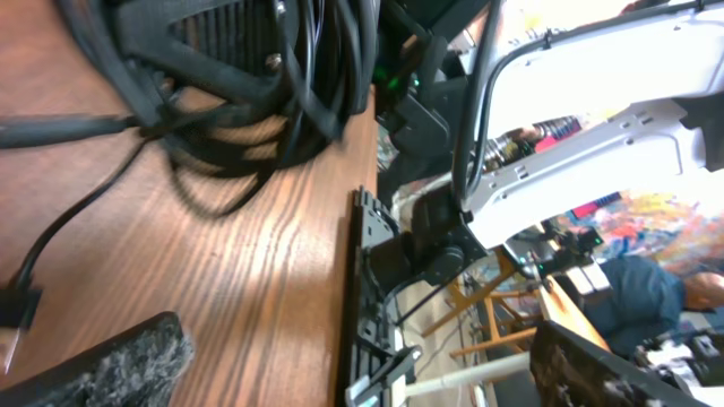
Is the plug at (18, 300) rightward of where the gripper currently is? No.
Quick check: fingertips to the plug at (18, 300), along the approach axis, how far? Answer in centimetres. 8.5
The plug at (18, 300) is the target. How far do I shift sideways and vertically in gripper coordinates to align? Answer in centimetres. left 18.9, down 6.3
